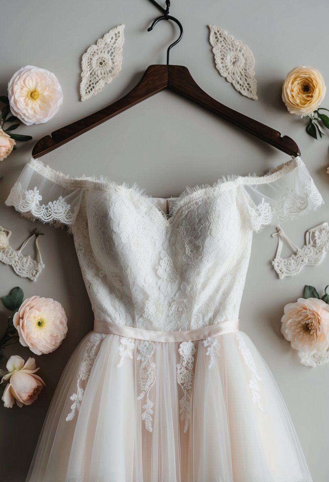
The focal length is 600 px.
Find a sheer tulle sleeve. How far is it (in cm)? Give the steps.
Pixel: (281, 194)
Edges: (248, 209), (312, 180)
Apparent size = √((312 − 248)² + (209 − 180)²) = 70 px
Physical size ≈ 11.6 cm
Distance from the camera = focal length × physical size ÷ apparent size = 600 × 11.6 ÷ 70 = 99.4 cm
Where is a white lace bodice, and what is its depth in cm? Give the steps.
Pixel: (162, 243)
Edges: (8, 203), (321, 203)
Apparent size = 321 − 8 = 313 px
Physical size ≈ 50.5 cm
Distance from the camera = focal length × physical size ÷ apparent size = 600 × 50.5 ÷ 313 = 96.8 cm
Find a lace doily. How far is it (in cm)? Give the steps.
Pixel: (101, 62)
Edges: (82, 100), (121, 25)
Apparent size = √((121 − 82)² + (100 − 25)²) = 85 px
Physical size ≈ 15.1 cm
Distance from the camera = focal length × physical size ÷ apparent size = 600 × 15.1 ÷ 85 = 106.6 cm
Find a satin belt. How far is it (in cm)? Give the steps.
Pixel: (166, 334)
Edges: (95, 331), (238, 329)
Apparent size = √((238 − 95)² + (331 − 329)²) = 143 px
Physical size ≈ 22.8 cm
Distance from the camera = focal length × physical size ÷ apparent size = 600 × 22.8 ÷ 143 = 95.7 cm
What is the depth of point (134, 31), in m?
1.075
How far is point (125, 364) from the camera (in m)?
0.927
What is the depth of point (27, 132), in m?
1.056
